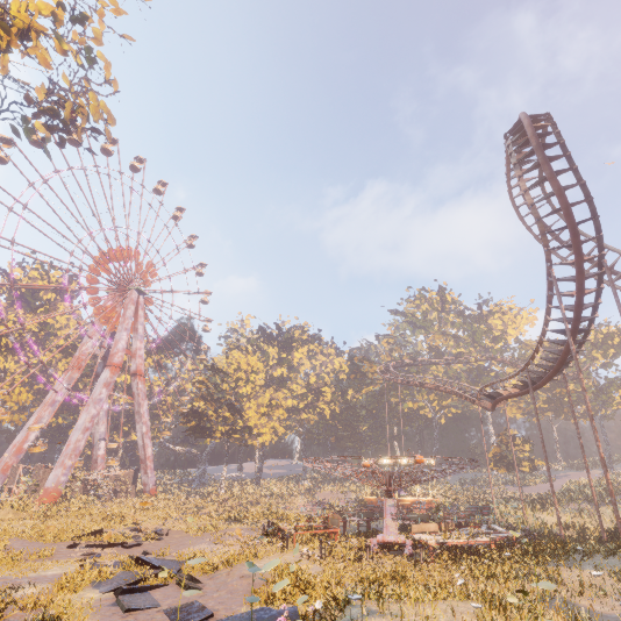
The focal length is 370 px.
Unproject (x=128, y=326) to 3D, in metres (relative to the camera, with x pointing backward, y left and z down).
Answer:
(-49.58, 23.79, 2.18)

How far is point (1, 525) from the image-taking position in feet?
78.9

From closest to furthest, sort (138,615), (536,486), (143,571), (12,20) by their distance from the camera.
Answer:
(138,615), (143,571), (12,20), (536,486)

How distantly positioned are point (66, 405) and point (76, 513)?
47598 mm

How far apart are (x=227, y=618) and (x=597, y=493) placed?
121 feet

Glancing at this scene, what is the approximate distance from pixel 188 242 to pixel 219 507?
4635 centimetres

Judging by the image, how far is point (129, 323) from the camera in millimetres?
49930

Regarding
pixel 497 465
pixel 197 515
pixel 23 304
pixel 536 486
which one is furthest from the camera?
pixel 23 304

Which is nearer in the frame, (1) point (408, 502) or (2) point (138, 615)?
(2) point (138, 615)

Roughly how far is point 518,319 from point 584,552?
69.6 m

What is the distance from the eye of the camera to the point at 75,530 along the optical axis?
21.9 meters

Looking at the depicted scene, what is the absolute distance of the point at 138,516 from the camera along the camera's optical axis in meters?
28.4

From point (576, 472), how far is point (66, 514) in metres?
67.3

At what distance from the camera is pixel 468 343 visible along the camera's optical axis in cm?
7049

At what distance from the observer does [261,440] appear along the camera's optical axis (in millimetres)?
51327

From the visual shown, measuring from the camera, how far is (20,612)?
32.0ft

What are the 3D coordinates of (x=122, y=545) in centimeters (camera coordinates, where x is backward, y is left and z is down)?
(-1861, 933, 1179)

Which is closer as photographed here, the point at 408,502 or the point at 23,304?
the point at 408,502

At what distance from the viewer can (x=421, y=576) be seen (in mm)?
11490

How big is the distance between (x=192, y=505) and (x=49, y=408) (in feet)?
66.1

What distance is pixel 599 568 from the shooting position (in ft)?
38.3

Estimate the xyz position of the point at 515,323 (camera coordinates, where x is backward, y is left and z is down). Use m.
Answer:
(-72.57, -40.84, 2.81)

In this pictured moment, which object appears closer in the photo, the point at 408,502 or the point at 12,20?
the point at 12,20
